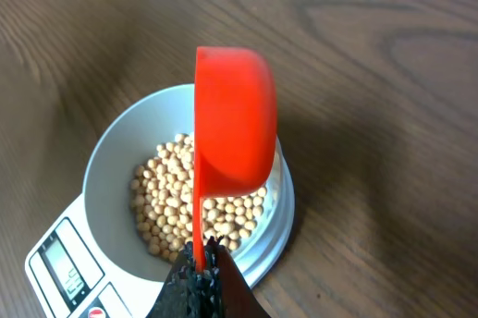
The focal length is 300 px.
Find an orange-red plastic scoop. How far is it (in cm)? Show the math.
Position in the image: (236, 116)
Edges: (194, 159), (272, 160)
Size in the image = √((272 - 194)² + (160 - 159)²) = 78 px
Physical size ≈ 2.7 cm
Distance from the camera = focal length × physical size / size in the image = 300 × 2.7 / 78 = 10.4 cm
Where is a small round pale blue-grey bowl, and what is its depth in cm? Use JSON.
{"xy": [157, 118], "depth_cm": 20.9}
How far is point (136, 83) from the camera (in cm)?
33.0
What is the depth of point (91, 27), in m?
0.40
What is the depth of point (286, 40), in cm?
29.0
